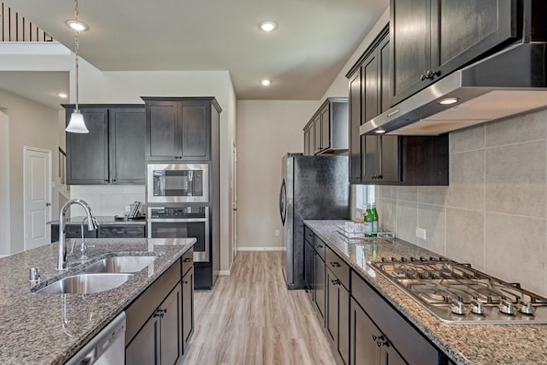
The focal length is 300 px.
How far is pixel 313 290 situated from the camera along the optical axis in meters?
3.29

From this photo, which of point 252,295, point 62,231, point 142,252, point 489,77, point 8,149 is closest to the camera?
point 489,77

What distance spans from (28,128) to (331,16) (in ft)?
20.4

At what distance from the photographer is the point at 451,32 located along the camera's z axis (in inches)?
48.7

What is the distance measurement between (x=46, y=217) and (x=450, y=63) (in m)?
7.69

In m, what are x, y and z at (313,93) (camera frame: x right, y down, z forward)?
(0.73, -1.64, 5.62)

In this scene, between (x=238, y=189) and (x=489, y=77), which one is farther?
(x=238, y=189)

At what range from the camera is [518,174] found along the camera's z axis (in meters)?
1.40

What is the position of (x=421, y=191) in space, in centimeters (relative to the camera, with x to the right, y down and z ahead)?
(109, 7, 225)

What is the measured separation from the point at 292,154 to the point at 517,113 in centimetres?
268

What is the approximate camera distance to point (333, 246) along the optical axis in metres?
2.37

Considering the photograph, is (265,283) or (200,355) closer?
(200,355)

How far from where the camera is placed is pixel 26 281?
1.44 m

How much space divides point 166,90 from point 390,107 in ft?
12.1

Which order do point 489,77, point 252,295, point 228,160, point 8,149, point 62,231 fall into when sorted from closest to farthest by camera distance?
point 489,77, point 62,231, point 252,295, point 228,160, point 8,149

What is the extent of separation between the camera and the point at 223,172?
452 cm

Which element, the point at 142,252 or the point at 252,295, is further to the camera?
the point at 252,295

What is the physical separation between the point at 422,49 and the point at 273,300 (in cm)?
307

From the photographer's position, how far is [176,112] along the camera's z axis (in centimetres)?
389

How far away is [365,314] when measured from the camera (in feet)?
5.39

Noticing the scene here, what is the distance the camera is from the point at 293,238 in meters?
3.94

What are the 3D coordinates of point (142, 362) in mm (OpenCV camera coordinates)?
(-640, 877, 1449)

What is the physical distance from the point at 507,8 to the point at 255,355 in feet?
8.62
